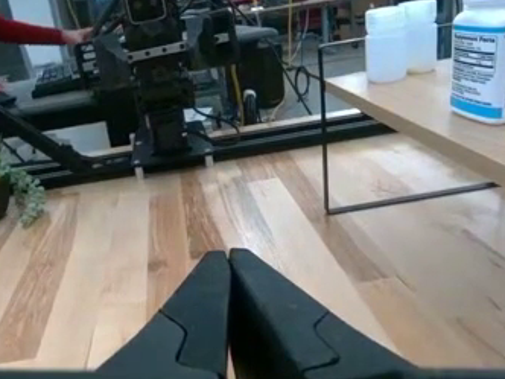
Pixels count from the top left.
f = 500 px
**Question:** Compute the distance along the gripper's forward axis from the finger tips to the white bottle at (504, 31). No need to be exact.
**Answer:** The white bottle at (504, 31): 19 cm.

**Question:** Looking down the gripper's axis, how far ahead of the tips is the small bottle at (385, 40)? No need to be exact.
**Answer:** Approximately 35 cm.

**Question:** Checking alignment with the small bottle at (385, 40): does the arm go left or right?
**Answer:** For the small bottle at (385, 40), it's right.

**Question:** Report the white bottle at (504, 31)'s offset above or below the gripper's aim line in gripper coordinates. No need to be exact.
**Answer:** Go 4 cm up.

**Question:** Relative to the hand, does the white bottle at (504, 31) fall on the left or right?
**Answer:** Right, that's it.

